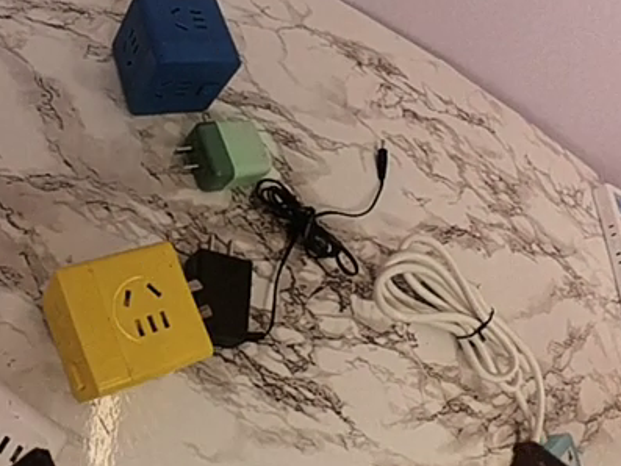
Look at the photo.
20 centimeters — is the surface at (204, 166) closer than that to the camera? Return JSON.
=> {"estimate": false}
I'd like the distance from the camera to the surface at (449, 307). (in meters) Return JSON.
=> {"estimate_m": 0.407}
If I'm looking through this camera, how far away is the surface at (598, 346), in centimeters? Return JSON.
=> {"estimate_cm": 56.7}
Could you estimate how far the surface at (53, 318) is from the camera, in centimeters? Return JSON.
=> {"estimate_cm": 23.2}
